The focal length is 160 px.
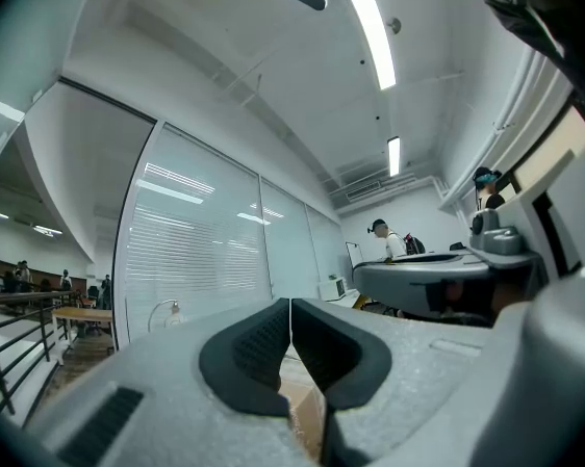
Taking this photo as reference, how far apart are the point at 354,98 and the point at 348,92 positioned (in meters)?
0.16

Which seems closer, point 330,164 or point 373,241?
point 330,164

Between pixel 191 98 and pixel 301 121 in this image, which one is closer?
pixel 191 98

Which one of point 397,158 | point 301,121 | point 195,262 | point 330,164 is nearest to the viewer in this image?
point 195,262

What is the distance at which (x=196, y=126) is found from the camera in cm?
106.2

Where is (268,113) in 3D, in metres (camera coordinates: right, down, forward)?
(-0.370, -1.816, 1.997)

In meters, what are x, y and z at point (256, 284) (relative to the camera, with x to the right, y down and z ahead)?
(-0.297, 0.428, 1.266)

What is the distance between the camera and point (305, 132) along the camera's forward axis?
231.1cm

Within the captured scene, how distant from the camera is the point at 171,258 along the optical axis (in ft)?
2.47

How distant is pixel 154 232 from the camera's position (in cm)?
70.1

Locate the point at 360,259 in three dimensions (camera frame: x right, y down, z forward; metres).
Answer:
(1.793, 0.698, 3.946)

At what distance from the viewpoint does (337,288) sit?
81.46 inches

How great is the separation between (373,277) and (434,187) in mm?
5176

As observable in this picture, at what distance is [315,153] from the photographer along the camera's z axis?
9.190 ft

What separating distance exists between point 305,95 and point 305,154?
1.30m

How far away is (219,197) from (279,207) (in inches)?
33.82

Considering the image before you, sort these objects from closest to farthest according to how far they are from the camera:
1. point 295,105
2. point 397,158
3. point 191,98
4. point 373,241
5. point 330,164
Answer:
point 191,98 < point 295,105 < point 397,158 < point 330,164 < point 373,241

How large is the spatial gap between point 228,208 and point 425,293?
132.5cm

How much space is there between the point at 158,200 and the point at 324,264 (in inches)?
93.20

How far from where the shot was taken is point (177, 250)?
0.80m

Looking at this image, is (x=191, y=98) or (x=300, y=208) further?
(x=300, y=208)

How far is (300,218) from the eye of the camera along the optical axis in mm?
2309

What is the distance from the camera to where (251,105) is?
1.81 meters
